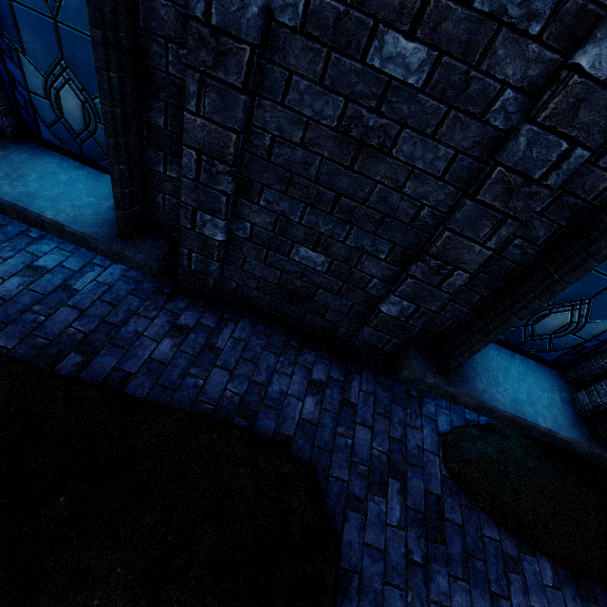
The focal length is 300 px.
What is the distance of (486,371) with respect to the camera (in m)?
3.15

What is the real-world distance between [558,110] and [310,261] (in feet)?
6.04

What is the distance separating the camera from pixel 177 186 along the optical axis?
8.41ft

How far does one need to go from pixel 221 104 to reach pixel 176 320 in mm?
2003

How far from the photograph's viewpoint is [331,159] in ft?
6.97

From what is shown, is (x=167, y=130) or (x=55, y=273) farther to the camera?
(x=55, y=273)

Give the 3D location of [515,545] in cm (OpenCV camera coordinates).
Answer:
(192, 219, 275)

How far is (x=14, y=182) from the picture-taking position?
9.06ft

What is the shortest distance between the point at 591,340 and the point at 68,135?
5569 millimetres

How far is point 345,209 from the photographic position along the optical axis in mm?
2344

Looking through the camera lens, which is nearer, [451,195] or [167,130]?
[451,195]

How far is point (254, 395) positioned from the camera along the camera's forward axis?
2.86 meters

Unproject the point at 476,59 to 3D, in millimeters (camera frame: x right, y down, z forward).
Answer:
(918, -1296, 1610)

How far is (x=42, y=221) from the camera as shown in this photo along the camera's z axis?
8.83ft

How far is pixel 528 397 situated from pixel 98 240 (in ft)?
14.5

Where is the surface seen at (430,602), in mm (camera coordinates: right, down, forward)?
(947, 2238, 2270)

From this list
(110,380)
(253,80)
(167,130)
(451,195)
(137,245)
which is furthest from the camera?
(137,245)

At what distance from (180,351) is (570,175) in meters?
3.25

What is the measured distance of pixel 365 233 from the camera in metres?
2.44

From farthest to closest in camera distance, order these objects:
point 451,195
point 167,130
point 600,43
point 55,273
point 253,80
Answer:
point 55,273
point 167,130
point 451,195
point 253,80
point 600,43

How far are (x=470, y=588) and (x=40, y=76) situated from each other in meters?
5.56

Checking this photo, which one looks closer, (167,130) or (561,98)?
(561,98)

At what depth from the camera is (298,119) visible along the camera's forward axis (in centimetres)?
201
